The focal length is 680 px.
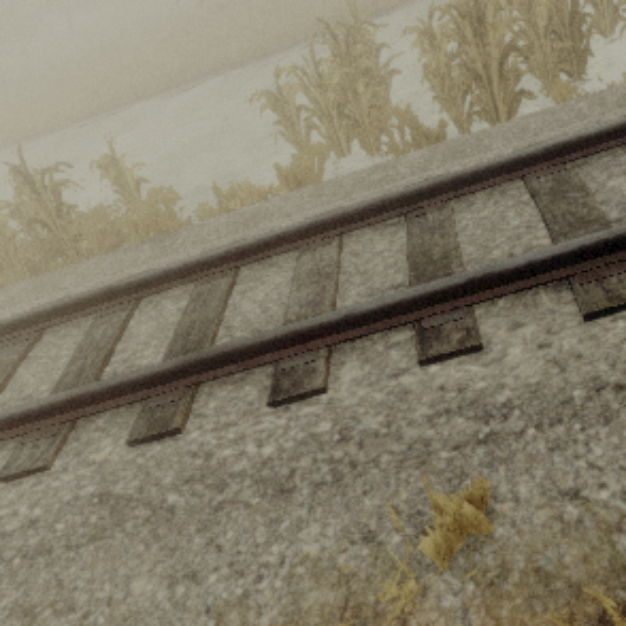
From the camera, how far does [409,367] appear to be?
412cm

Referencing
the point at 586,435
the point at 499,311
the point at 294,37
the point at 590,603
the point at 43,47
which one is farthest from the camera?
the point at 43,47

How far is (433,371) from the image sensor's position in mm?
4003

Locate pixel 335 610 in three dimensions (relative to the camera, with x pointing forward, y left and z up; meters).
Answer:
(3.28, -0.12, -1.35)

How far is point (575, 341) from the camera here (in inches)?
146

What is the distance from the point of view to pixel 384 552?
11.1 feet

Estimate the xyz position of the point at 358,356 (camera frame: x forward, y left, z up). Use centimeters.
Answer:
(442, -31, -27)

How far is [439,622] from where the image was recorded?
3043 millimetres

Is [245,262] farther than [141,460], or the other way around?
[245,262]

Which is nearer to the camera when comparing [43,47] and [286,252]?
[286,252]

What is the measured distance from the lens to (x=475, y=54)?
742cm

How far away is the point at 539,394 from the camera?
361 centimetres

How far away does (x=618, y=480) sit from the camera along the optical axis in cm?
311

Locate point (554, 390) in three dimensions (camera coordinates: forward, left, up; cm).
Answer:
(359, -130, -41)

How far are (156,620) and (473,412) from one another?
1926mm

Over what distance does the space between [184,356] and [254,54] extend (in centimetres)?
1545

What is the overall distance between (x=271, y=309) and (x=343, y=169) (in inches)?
184

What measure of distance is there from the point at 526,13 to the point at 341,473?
6.69 metres

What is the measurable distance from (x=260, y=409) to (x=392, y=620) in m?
1.62

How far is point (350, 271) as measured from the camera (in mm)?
5357

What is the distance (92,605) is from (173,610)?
53 centimetres

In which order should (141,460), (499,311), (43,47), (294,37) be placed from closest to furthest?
(499,311)
(141,460)
(294,37)
(43,47)

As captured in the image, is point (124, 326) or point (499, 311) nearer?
point (499, 311)
